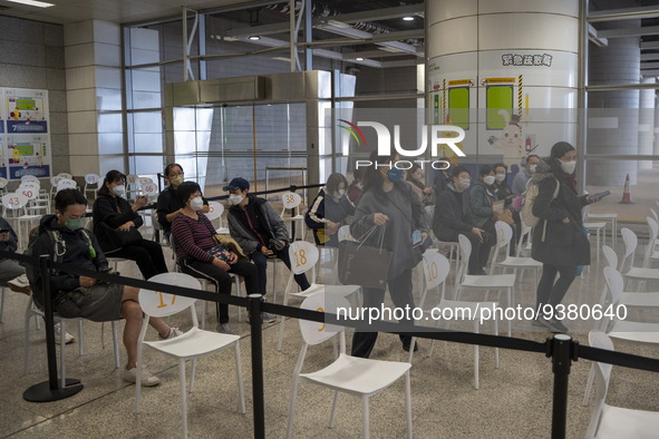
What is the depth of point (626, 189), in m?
4.621
